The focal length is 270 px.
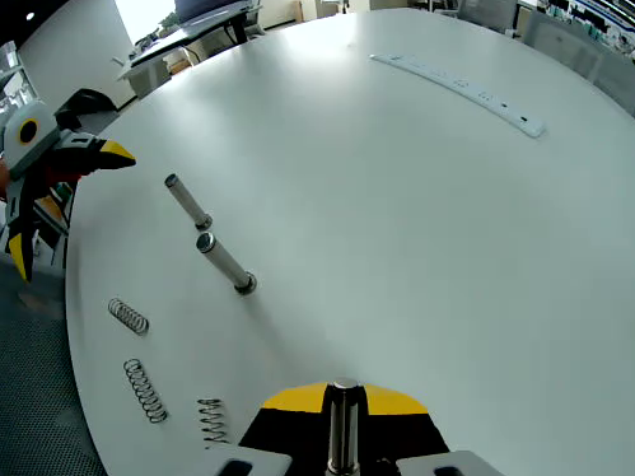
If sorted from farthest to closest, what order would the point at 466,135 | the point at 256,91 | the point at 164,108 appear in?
the point at 164,108 > the point at 256,91 > the point at 466,135

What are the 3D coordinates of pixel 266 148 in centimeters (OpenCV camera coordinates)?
(-5.4, -9.4, 27.0)

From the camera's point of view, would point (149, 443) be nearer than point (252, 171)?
Yes

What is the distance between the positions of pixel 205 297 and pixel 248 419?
0.09 metres

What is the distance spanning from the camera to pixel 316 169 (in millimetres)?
238

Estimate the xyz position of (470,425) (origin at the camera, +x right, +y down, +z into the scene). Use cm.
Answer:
(8.8, 11.0, 11.1)

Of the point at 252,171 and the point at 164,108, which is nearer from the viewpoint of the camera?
the point at 252,171

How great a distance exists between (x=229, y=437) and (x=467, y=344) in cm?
16.3

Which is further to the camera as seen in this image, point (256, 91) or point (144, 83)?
point (144, 83)

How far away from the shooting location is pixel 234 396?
0.477 feet

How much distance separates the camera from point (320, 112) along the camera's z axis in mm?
293

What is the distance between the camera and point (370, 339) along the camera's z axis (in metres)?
0.15

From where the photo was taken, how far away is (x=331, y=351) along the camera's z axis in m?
0.15

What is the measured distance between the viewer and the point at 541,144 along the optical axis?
22.3 centimetres

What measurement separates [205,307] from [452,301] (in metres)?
0.17

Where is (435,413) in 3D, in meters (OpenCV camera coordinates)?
(0.067, 0.101, 0.121)

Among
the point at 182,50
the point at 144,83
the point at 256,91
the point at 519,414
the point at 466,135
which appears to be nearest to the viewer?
the point at 519,414

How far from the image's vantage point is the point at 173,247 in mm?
220

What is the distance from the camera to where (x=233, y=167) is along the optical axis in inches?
10.34

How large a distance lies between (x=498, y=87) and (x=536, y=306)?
1.151ft

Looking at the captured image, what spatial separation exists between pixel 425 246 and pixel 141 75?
2.18 m

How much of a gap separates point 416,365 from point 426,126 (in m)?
0.23

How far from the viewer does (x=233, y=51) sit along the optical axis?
1.813ft
